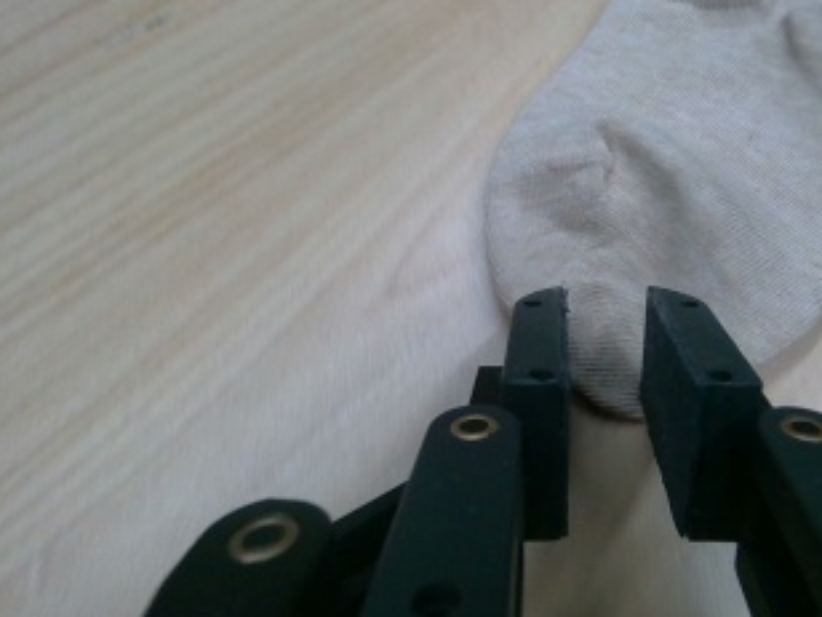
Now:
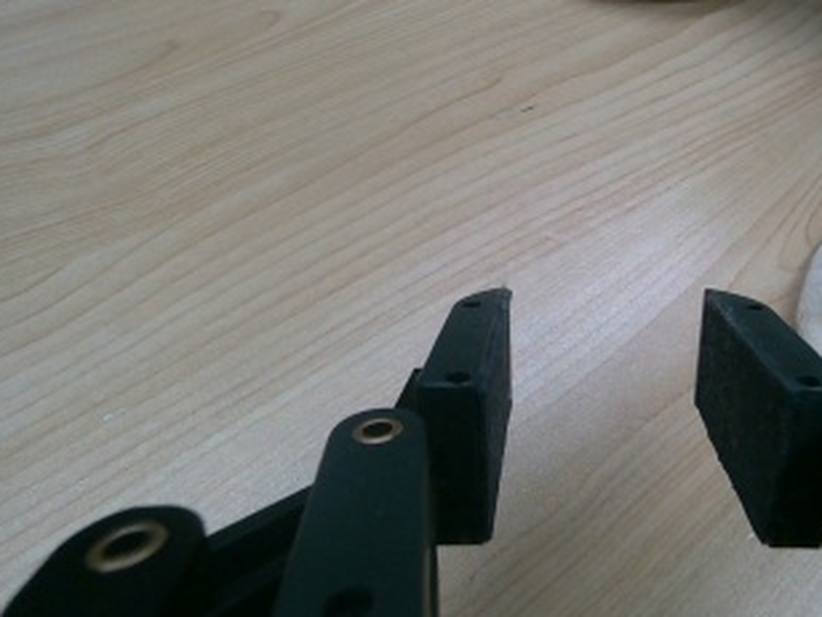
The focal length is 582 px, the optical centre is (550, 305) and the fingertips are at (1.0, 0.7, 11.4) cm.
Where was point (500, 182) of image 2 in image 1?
[101, 142]
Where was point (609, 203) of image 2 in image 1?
[259, 146]
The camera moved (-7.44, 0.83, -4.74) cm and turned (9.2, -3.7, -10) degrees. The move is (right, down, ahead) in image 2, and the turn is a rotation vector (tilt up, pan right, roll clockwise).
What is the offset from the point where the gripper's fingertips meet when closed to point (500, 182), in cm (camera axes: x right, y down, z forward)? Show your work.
Same point in image 1: (101, 142)
Lens distortion: small
Corrected for the turn = (101, 142) rotated by (-9.2, 3.7, 10) degrees = (198, 178)
Disparity in x = 198 − 500 = -302 px
Pixels from centre = 198 − 550 = -352 px
Depth = (focal length × move right − pixels from centre × move ahead) ÷ disparity = (582 × (-7.44) − (-352) × (-4.74)) ÷ (-302) = (-4330.08 − 1668.48) ÷ (-302) = -5998.56 ÷ (-302) = 19.9 cm
Right of the camera = (x − centre x) × depth ÷ focal length = (500 − 550) × 19.9 ÷ 582 = -1.7 cm
Down from the camera = (y − centre y) × depth ÷ focal length = (182 − 305) × 19.9 ÷ 582 = -4.2 cm
From the fingertips = (right, down, depth) − fingertips = (-1.7, -4.2, 19.9) − (1.0, 0.7, 11.4) = (-2.7, -4.9, 8.5) cm
Between the fingers? no
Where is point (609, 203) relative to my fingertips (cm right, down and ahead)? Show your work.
Same point in image 1: (259, 146)
Lens distortion: small
Corrected for the turn = (259, 146) rotated by (-9.2, 3.7, 10) degrees = (336, 204)
Disparity in x = 336 − 609 = -273 px
Pixels from centre = 336 − 550 = -214 px
Depth = (focal length × move right − pixels from centre × move ahead) ÷ disparity = (582 × (-7.44) − (-214) × (-4.74)) ÷ (-273) = (-4330.08 − 1014.36) ÷ (-273) = -5344.44 ÷ (-273) = 19.6 cm
Right of the camera = (x − centre x) × depth ÷ focal length = (609 − 550) × 19.6 ÷ 582 = 2.0 cm
Down from the camera = (y − centre y) × depth ÷ focal length = (203 − 305) × 19.6 ÷ 582 = -3.4 cm
From the fingertips = (right, down, depth) − fingertips = (2.0, -3.4, 19.6) − (1.0, 0.7, 11.4) = (1.0, -4.1, 8.2) cm
Between the fingers? no
